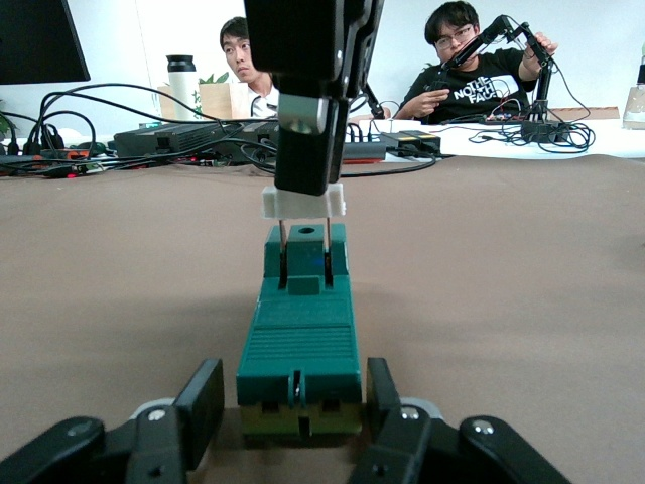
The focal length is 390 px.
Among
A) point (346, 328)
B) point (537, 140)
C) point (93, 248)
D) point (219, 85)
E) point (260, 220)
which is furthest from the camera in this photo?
point (219, 85)

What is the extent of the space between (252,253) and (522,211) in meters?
0.260

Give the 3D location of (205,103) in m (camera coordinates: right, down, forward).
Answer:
(-0.336, -0.401, 1.086)

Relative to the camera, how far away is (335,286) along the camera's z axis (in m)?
0.184

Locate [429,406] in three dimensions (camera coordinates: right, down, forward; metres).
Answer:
(0.039, 0.059, 0.144)

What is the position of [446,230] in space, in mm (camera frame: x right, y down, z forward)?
(104, -14, 336)

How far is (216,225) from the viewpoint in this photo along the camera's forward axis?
37.0 cm

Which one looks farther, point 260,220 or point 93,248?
point 260,220

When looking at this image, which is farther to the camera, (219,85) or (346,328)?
(219,85)

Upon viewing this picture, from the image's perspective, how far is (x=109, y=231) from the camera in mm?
366

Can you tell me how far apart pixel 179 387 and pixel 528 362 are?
155mm

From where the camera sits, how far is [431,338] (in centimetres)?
19.5

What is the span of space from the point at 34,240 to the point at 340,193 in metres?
0.319

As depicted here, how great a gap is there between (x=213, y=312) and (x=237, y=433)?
9.2cm

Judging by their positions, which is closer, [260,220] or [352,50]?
[352,50]

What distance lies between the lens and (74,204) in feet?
1.511

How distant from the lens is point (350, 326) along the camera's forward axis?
0.156 metres

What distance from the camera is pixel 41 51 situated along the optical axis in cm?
70.4

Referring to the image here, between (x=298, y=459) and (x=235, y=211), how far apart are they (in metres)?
0.309

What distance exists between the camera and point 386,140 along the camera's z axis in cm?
75.6

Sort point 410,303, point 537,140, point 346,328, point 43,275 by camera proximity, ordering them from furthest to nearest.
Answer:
point 537,140 > point 43,275 > point 410,303 > point 346,328

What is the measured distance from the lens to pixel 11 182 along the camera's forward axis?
0.604m

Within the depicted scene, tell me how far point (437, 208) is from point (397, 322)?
216 millimetres
